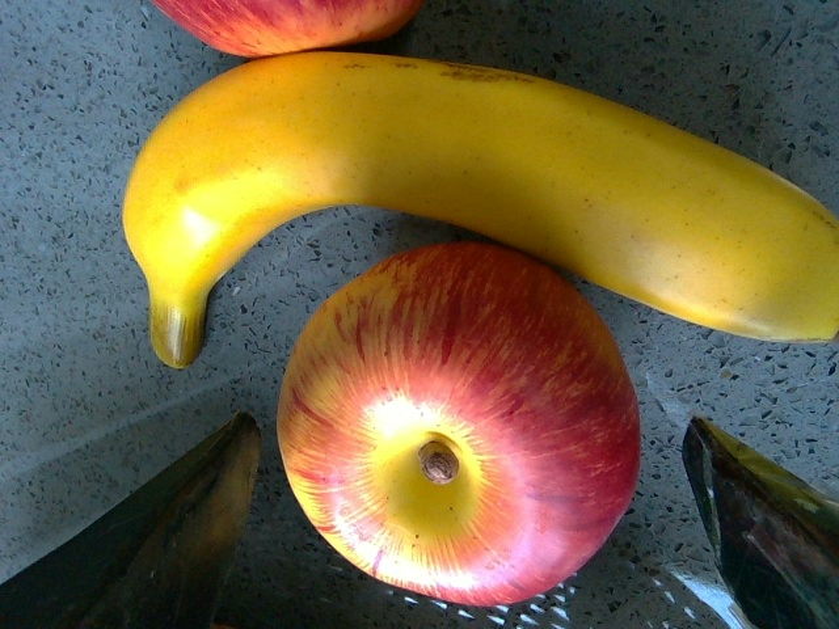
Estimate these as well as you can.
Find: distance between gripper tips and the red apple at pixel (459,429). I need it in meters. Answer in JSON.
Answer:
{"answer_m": 0.014}
